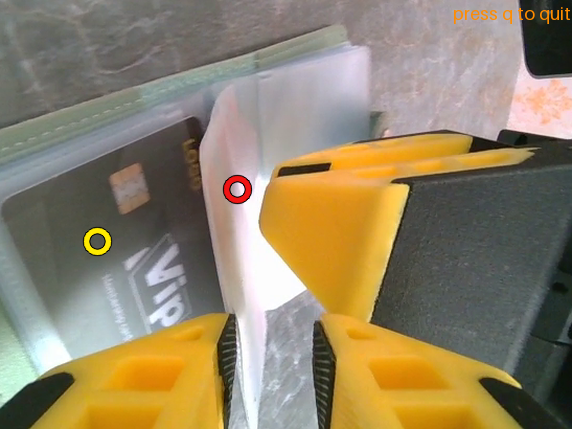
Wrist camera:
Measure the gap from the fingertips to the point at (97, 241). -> 0.051 m
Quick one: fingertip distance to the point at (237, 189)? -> 0.055 m
